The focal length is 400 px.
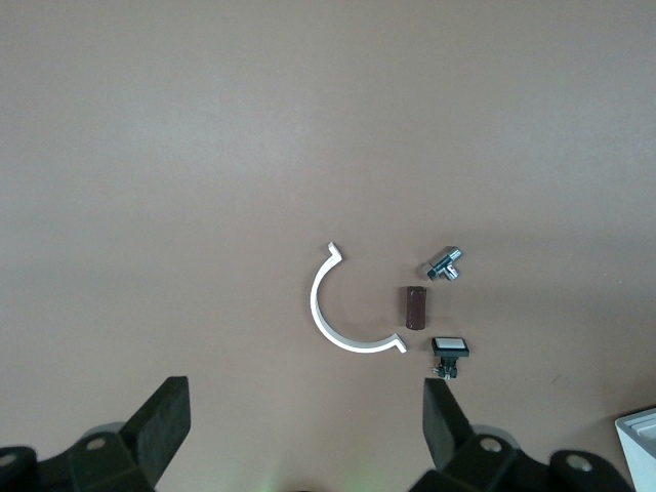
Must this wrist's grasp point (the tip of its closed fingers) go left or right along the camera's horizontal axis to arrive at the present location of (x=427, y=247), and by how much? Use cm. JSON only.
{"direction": "right", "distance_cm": 15.5}

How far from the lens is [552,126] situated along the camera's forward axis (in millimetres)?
552

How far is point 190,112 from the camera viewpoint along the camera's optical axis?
58.3 centimetres

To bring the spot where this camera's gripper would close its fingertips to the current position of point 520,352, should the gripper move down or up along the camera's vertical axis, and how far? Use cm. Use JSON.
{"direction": "down", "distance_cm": 9.7}

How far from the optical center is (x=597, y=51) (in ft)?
1.74

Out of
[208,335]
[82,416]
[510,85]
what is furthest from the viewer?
[82,416]

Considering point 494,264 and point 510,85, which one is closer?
point 510,85

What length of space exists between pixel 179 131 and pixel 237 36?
0.523 feet

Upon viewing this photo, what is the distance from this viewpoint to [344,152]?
578mm

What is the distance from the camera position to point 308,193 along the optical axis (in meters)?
0.59

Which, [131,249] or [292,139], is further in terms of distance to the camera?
[131,249]

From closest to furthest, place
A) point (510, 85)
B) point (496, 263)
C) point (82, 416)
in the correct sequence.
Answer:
point (510, 85) → point (496, 263) → point (82, 416)

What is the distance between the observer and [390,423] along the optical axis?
65.6 cm

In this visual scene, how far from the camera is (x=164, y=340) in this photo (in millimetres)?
656

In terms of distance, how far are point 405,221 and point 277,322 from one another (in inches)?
10.07

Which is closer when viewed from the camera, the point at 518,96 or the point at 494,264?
the point at 518,96

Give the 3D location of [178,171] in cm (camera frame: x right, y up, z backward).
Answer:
(-23.1, 11.9, -60.1)

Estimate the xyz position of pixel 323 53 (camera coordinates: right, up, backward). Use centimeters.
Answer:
(-1.1, 27.6, -55.5)

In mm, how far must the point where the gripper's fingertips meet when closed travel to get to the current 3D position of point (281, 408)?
545

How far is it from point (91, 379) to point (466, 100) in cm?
75.3

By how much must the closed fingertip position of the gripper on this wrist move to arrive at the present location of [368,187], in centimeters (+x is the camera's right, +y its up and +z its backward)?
(6.5, 15.5, -42.1)

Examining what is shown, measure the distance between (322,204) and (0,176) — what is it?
0.51 metres

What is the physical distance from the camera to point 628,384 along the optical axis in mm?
615

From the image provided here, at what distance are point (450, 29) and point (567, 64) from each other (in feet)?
0.54

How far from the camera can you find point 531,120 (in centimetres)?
55.2

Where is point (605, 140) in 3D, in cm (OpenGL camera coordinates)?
(38.3, 15.3, -55.0)

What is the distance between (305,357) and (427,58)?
48.1cm
